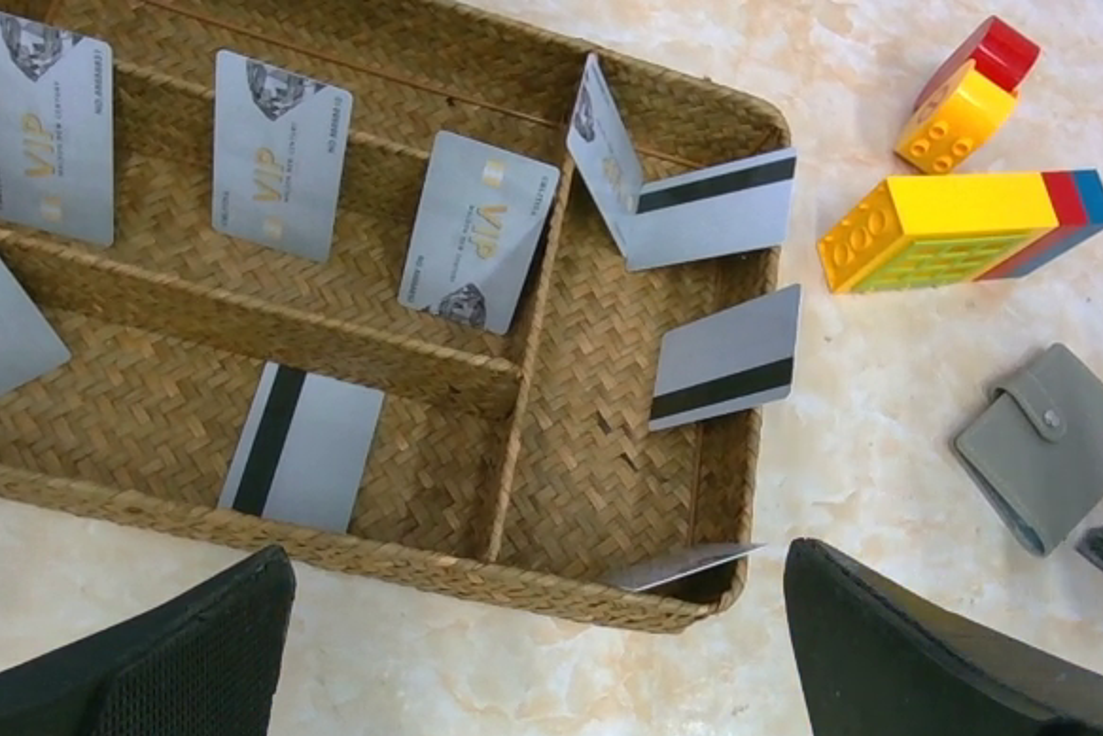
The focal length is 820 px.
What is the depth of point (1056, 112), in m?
0.529
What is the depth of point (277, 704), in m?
0.332
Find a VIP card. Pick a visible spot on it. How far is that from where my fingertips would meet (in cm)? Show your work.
Where the fingertips would meet: pixel (543, 561), depth ~ 14.9 cm
VIP card: pixel (280, 122), depth ~ 33.5 cm
Ahead = object depth - fingertip depth = 33.5 - 14.9 = 18.6 cm
Right of the fingertips ~ -10.8 cm
Down from the fingertips ~ -15.6 cm
Distance = sqrt(ahead**2 + right**2 + down**2) = sqrt(18.6**2 + (-10.8)**2 + (-15.6)**2) = 26.6 cm
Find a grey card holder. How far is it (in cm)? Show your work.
Pixel: (1050, 445)
Edges: (992, 393), (1099, 500)
Size in the image = sqrt((1099 - 992)**2 + (500 - 393)**2) = 151 px
True size ~ 8.2 cm
Depth = focal length * true size / size in the image = 820 * 8.2 / 151 = 44.5 cm
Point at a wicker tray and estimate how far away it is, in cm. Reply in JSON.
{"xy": [477, 453], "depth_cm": 37.4}
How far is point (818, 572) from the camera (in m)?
0.130
